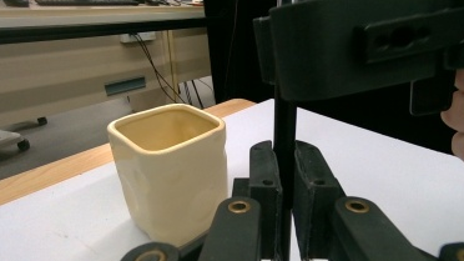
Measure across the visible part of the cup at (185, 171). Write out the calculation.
True size: about 9.6 cm
Edge pixels: (123, 189), (225, 161)
Size in the image = sqrt((225 - 123)^2 + (189 - 161)^2) = 106 px
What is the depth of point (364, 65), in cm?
6.8
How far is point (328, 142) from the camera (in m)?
0.442
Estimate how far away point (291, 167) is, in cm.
8.4
